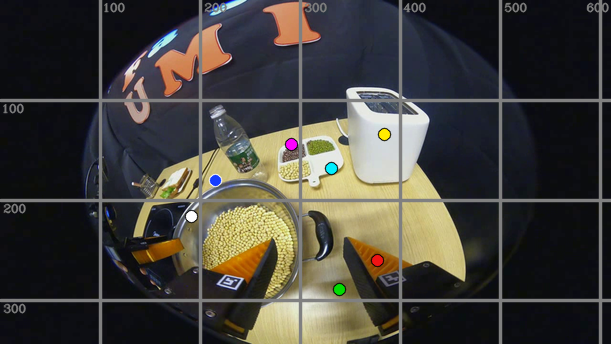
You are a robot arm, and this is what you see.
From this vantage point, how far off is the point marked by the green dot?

178 millimeters.

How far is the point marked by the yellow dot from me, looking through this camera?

197 millimeters.

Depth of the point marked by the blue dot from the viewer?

431 millimeters.

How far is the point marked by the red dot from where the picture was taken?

93 millimeters.

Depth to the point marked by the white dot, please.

259 millimeters.

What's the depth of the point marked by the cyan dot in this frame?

335 millimeters.

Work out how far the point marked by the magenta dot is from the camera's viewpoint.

434 millimeters.

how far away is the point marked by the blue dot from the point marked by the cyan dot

342 millimeters.

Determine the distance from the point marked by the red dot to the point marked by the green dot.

139 millimeters.

